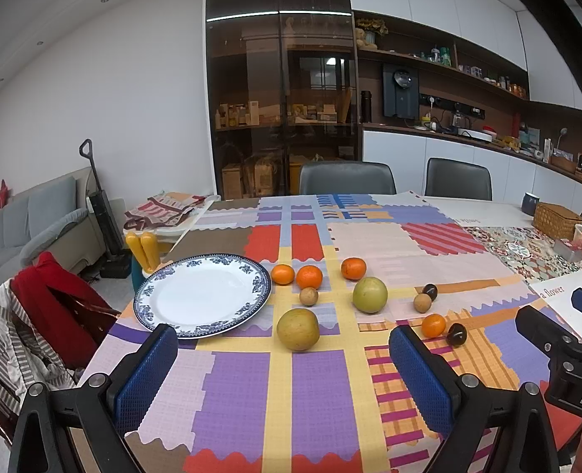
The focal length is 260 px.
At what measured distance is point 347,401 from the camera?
210mm

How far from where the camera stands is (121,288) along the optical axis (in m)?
1.57

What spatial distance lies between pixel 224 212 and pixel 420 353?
2.304 feet

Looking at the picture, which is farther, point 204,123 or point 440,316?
point 204,123

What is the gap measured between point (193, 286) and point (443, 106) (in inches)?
78.68

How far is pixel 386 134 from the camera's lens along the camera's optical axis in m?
1.24

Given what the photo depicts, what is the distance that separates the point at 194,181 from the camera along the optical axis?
1.73m

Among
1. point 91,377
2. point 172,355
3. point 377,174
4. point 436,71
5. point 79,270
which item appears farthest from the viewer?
point 79,270

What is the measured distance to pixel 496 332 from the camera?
26.1cm

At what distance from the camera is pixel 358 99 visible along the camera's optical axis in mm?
1269

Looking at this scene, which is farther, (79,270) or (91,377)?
(79,270)

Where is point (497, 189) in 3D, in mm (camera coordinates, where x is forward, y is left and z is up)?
(1345, -1444, 357)

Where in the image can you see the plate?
[202,325]

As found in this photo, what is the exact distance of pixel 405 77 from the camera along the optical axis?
137.3cm

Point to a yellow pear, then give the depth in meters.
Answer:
[298,329], 0.259 meters

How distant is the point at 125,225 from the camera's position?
1306 mm

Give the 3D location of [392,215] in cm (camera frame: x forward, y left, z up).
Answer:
(67.4, -28.3, 6.0)

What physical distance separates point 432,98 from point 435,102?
0.04m

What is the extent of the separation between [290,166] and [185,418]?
1.36 m
